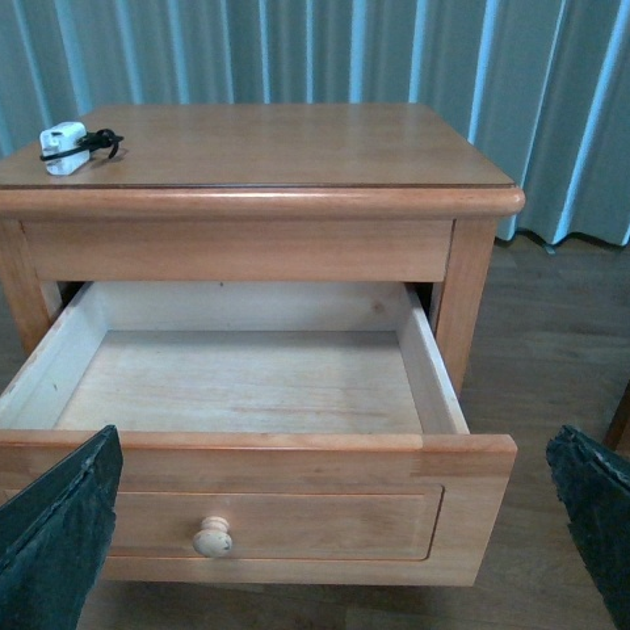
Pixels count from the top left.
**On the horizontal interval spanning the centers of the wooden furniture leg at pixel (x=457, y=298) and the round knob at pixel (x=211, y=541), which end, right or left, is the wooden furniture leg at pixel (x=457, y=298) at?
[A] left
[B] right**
B

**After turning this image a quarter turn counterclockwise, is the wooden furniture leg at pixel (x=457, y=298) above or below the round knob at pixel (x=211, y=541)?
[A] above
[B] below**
A

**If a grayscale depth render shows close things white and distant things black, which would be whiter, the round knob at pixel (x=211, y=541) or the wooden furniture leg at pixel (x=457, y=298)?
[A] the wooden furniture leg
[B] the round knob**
B

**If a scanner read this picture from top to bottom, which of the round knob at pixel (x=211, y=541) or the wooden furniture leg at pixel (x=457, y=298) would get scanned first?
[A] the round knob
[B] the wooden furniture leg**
B

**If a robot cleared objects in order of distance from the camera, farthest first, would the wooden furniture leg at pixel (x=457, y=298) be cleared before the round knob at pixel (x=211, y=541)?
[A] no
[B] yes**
B

